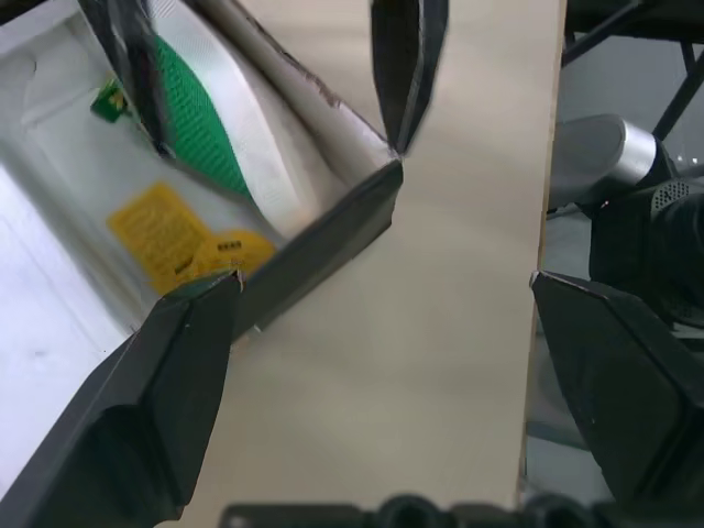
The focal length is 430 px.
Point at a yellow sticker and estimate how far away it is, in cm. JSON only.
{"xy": [157, 228], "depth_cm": 20.0}
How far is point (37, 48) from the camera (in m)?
0.22
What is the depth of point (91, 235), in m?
0.20
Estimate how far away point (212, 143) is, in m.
0.19
